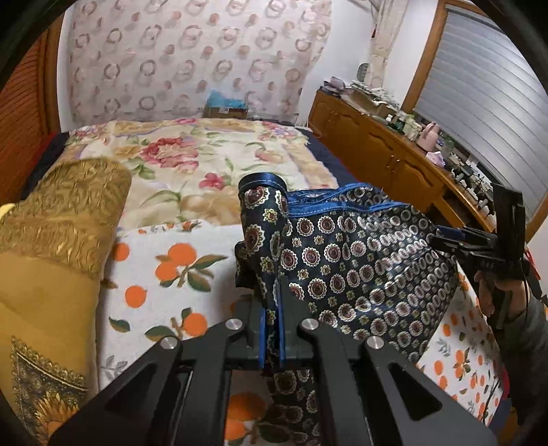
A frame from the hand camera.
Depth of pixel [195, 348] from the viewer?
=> 6.4 centimeters
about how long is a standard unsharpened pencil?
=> a standard new pencil is about 19 cm long, or roughly 7.5 inches.
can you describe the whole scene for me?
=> it's a bedroom with floral fabrics spread over a bed and a dark patterned cloth in the middle. there's a wooden dresser covered in small items to the right, next to a window with slatted blinds. a patterned curtain hangs at the back and a hand with a black device shows at the right edge.
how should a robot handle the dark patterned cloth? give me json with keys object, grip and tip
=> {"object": "dark patterned cloth", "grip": "gentle pinch at an edge", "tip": "lift slowly so it doesn't snag or drag the bedding"}
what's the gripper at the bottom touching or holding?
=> a dark patterned cloth
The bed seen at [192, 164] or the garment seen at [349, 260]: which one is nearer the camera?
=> the garment
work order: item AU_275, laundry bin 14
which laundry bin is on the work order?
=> the work order lists laundry bin 14.
